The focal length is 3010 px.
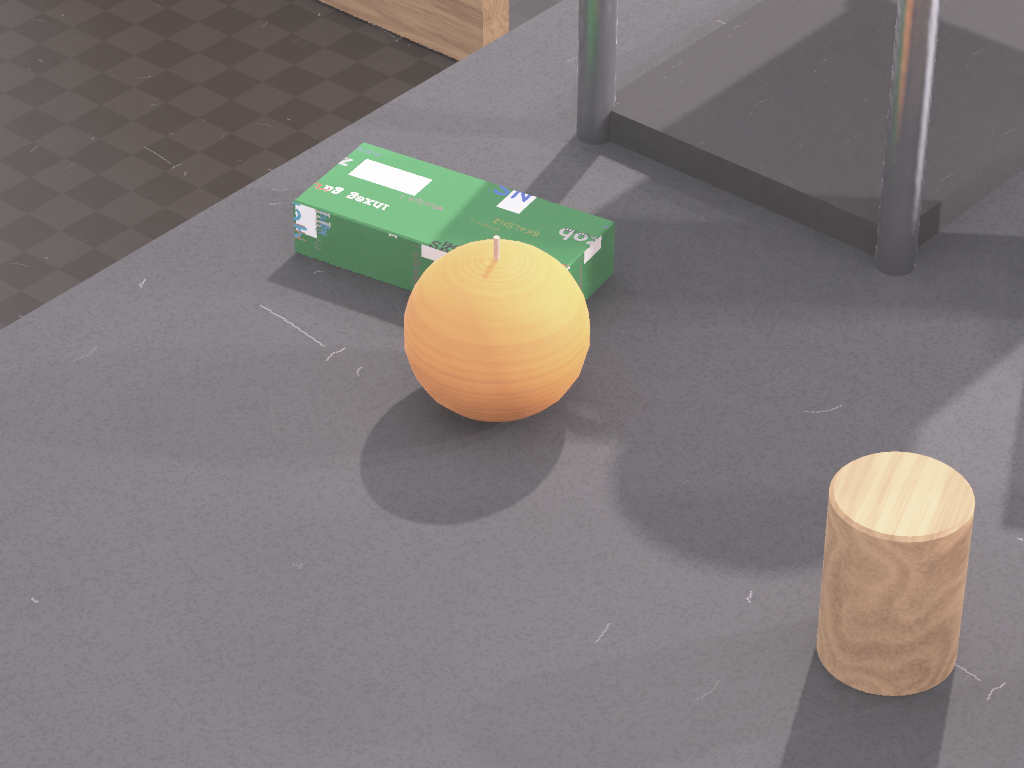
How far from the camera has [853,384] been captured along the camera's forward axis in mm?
1233

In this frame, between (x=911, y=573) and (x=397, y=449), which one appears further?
(x=397, y=449)

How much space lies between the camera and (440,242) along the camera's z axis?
4.158ft

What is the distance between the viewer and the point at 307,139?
9.359 feet

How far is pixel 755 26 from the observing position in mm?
1440

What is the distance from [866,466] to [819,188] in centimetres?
28.0

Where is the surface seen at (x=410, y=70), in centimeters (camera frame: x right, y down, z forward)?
(-10.0, -30.8, 295.8)

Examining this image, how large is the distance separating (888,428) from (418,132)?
29.9cm

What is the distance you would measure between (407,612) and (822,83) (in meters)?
0.403

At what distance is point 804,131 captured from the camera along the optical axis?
136.2 cm

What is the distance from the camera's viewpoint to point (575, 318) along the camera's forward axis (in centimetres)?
118.3

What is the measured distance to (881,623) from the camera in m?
1.059

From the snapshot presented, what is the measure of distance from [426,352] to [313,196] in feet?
0.475

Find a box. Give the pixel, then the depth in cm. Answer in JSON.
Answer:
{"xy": [434, 215], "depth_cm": 128.4}

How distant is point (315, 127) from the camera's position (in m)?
2.870

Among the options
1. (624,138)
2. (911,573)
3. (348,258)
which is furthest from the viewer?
(624,138)

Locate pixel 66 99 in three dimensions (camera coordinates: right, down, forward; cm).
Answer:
(-43.1, -27.5, 291.1)

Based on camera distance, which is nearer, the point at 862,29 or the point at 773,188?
the point at 773,188
